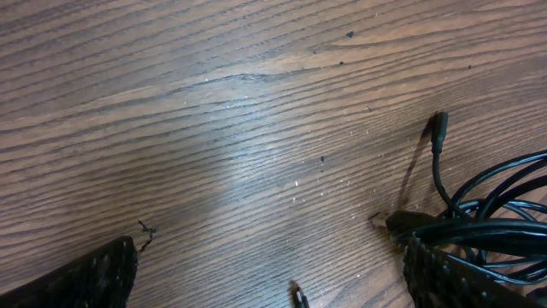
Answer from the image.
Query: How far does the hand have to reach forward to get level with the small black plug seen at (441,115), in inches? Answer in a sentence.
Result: Depth-wise, along the approach, the small black plug seen at (441,115) lies in front of the fingers by 5.2 in.
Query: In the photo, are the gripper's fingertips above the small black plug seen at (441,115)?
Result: No.
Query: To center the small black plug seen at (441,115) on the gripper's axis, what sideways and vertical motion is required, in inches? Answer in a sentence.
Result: In the wrist camera view, aligning the jaws with the small black plug seen at (441,115) takes a move of 5.0 in to the right and 0.2 in up.
